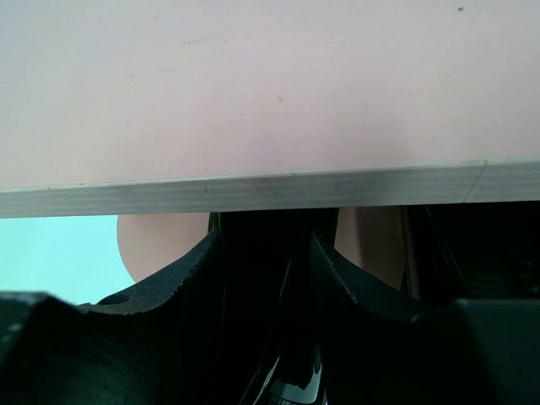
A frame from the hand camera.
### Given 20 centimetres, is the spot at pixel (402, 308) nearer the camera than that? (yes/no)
Yes.

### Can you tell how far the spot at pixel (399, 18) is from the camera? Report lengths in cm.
8.4 centimetres.

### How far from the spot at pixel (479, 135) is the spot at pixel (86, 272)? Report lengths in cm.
30.7 centimetres.

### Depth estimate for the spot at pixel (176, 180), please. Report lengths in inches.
2.9 inches.

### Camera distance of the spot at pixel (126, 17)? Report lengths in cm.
10.9 centimetres.

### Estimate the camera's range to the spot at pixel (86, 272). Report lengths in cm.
28.4 centimetres.

